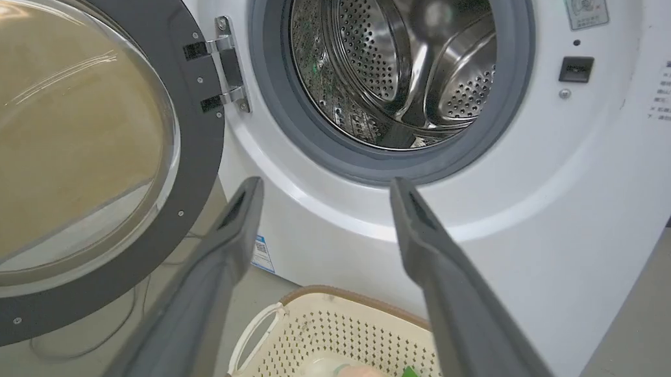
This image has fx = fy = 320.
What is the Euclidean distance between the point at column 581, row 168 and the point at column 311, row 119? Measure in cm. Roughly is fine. Approximately 35 centimetres.
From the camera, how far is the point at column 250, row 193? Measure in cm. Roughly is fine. Approximately 10 centimetres.
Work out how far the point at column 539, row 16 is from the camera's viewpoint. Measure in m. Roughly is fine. Approximately 0.26 metres.
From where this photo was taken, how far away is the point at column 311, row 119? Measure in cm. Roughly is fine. Approximately 51 centimetres.
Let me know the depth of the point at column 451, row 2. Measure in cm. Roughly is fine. Approximately 60 centimetres.
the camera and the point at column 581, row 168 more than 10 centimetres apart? Yes.
